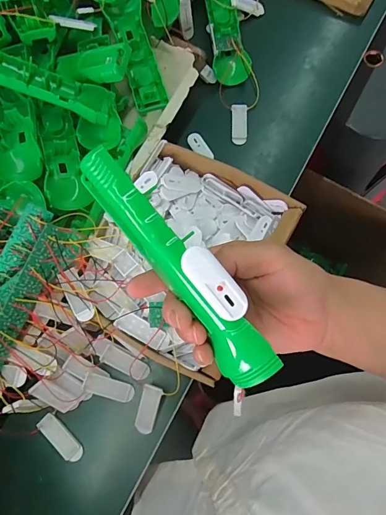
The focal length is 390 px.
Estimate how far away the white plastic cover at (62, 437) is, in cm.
43.2
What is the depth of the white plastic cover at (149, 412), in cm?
42.4
